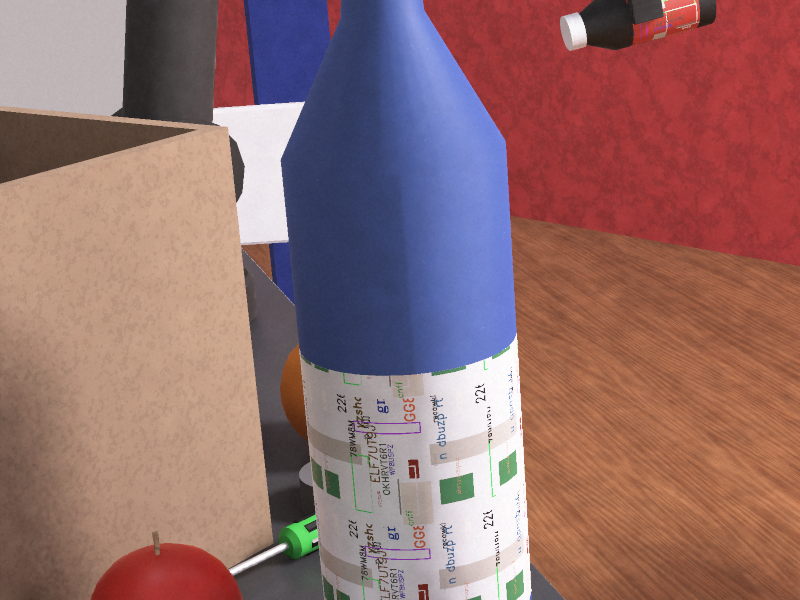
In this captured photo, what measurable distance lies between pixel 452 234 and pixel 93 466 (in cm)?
23.1

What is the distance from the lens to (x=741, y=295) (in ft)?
13.291

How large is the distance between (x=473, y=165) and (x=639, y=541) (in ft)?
7.449

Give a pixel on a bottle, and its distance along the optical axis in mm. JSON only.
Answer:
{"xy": [619, 28], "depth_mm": 1328}

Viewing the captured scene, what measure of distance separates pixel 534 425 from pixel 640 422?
0.220 metres

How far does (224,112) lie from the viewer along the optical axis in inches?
92.21

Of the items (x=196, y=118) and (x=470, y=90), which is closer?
(x=470, y=90)

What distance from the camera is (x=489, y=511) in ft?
2.053

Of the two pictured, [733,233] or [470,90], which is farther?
[733,233]

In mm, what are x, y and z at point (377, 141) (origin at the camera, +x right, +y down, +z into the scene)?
(-8, -58, 578)

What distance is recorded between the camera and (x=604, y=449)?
124.83 inches

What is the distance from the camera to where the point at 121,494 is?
73.6 cm

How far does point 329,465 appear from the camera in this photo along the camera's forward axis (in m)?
0.627

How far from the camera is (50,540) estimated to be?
70.7cm

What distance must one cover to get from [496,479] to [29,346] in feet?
0.698

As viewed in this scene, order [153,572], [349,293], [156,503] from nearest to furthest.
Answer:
[349,293]
[153,572]
[156,503]

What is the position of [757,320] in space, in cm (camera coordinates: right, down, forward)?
(87.1, 5.0, 385.5)

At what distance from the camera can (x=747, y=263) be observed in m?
4.315
